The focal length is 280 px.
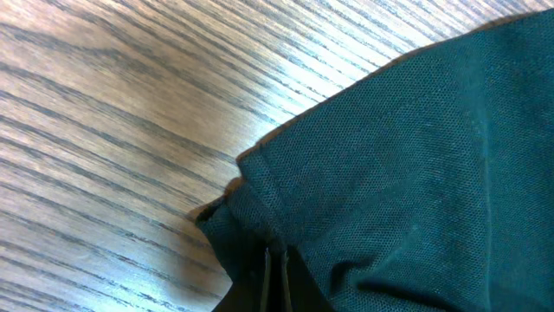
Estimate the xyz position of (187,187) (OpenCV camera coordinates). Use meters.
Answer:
(-0.031, 0.011, 0.097)

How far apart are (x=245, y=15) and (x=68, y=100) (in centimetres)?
6.3

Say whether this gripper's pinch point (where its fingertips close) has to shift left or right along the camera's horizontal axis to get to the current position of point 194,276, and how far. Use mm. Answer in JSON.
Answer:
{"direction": "left", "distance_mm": 29}

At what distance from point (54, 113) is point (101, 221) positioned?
3.7 centimetres

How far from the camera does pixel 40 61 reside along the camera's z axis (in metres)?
0.09

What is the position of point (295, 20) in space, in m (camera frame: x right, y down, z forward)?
(0.006, -0.048, 0.098)

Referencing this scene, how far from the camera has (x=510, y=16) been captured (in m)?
0.11

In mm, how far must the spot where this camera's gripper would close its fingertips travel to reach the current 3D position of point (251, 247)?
9

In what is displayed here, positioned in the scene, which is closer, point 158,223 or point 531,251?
point 158,223

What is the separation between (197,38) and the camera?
9.3cm

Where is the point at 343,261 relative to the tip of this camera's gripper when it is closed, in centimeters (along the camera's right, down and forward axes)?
(2.5, 0.5, 0.8)

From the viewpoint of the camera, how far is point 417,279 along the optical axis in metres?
0.11

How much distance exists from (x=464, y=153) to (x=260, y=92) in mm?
80

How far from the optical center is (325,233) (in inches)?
3.95

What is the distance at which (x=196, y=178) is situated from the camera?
9.7 centimetres

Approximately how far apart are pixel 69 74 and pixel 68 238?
0.174 ft

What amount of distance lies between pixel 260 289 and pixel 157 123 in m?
0.06

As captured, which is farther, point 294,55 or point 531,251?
point 531,251

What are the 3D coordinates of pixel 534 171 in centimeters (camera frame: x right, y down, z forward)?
(10.6, 0.6, 11.5)

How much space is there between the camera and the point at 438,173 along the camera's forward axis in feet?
0.35

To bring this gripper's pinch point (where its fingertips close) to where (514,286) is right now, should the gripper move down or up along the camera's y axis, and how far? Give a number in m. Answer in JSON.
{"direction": "down", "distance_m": 0.022}

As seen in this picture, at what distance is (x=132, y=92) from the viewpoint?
0.299 feet

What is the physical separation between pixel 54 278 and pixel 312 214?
0.291 ft

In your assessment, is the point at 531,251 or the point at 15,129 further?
the point at 531,251

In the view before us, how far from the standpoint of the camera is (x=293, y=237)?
9.9 centimetres
